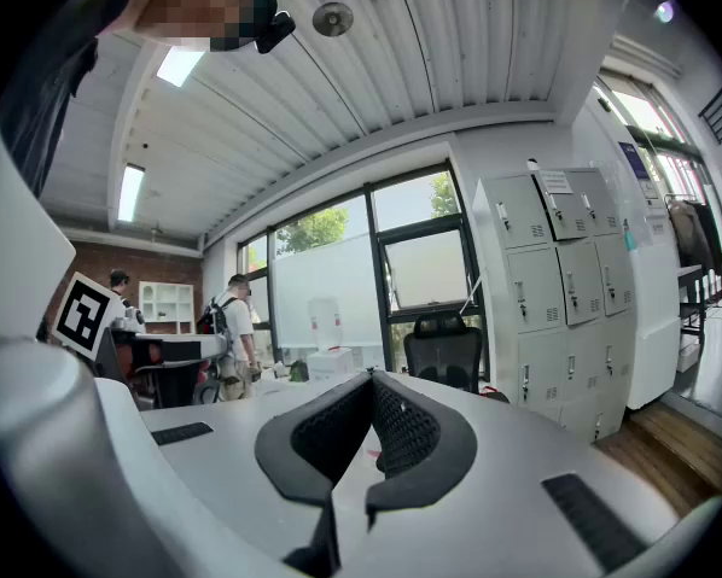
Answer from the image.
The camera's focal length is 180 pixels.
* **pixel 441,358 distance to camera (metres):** 1.07
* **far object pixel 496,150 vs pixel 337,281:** pixel 337,281
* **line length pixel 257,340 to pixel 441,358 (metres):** 2.85
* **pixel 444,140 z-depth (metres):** 1.32
